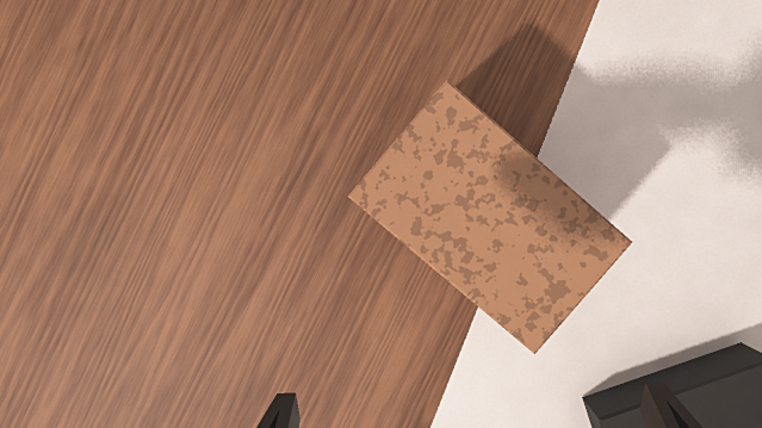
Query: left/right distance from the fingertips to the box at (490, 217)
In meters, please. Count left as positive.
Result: -0.015
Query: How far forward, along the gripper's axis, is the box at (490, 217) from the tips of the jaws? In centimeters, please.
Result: 9.7
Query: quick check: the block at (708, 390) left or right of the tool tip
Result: right
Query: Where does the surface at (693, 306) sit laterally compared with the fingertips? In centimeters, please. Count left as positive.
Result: -11.6
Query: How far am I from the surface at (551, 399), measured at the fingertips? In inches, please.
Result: 7.4
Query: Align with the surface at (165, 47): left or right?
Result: left
